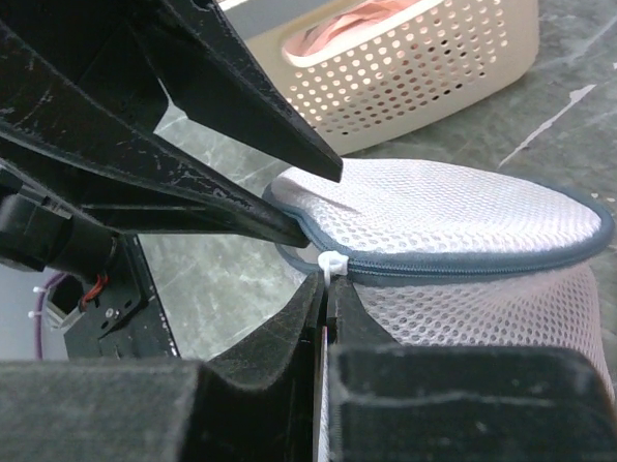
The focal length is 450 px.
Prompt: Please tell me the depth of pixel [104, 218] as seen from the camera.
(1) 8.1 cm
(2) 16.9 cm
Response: (2) 16.9 cm

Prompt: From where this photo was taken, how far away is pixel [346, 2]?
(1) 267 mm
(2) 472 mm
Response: (1) 267 mm

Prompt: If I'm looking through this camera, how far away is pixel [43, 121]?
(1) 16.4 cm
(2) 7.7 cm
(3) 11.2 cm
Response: (3) 11.2 cm

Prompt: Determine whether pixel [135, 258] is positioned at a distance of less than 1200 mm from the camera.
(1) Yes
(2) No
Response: (1) Yes

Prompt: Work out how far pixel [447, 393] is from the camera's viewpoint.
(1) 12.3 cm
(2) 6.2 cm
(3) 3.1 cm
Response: (3) 3.1 cm

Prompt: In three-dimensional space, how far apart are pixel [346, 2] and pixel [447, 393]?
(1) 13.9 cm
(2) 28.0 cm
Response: (2) 28.0 cm

